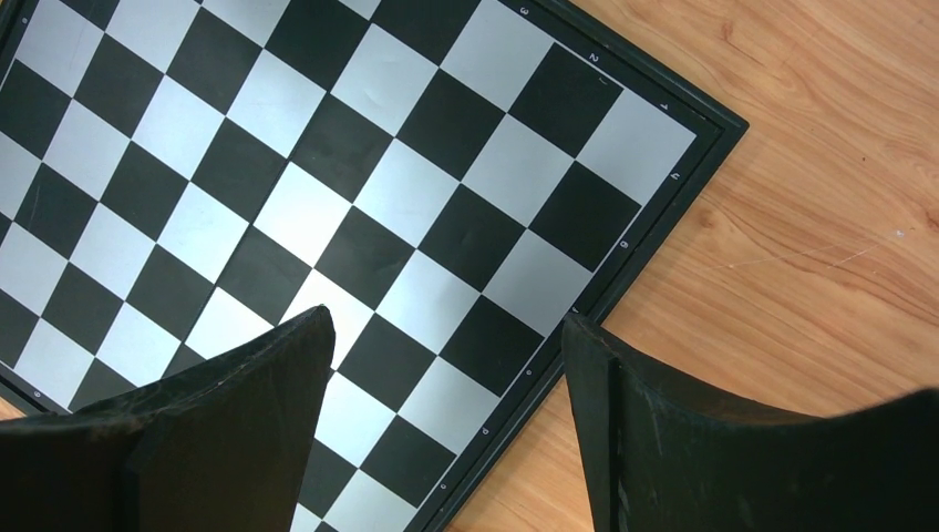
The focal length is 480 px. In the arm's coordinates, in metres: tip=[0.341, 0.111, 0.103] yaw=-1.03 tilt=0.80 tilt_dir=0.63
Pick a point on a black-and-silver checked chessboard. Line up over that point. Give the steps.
Black-and-silver checked chessboard: pixel (419, 163)
Spot straight below the gripper: (466, 291)
Gap right in the image ≈ -0.021 m
Gap up in the image ≈ 0.057 m
Image right, in the arm's axes = (cos(yaw), sin(yaw)) = (cos(-1.03), sin(-1.03)) = (0.515, -0.857)
Image up, in the arm's axes = (-sin(yaw), cos(yaw)) = (0.857, 0.515)
Move = gap right × image right + gap up × image up = -0.021 × (0.515, -0.857) + 0.057 × (0.857, 0.515) = (0.038, 0.047) m
Target = tip + move = (0.341, 0.111) + (0.038, 0.047) = (0.379, 0.158) m
Length of the move = √(0.038² + 0.047²) = 0.060 m
Lined up to begin with (within 0.02 m)? 0.060 ≥ 0.02, so no
